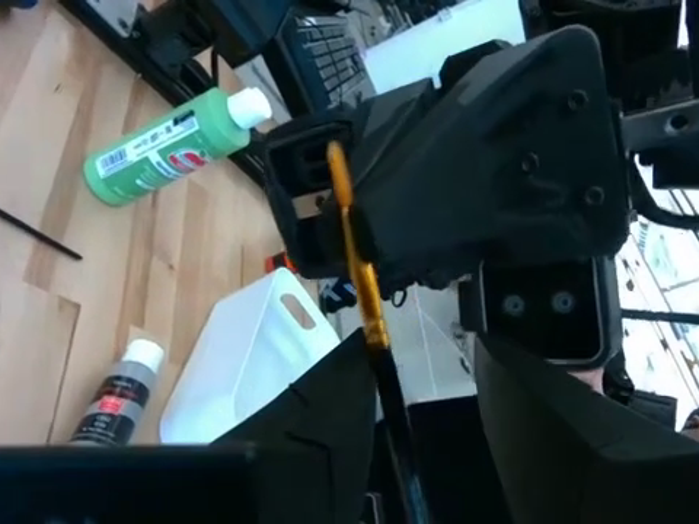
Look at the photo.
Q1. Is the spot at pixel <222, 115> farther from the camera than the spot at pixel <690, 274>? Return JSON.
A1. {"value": false}

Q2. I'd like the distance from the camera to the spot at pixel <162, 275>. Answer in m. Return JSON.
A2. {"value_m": 0.450}

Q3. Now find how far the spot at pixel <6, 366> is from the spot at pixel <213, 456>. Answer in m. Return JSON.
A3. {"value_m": 0.338}

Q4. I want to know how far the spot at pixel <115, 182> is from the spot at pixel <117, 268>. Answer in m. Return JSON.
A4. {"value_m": 0.071}

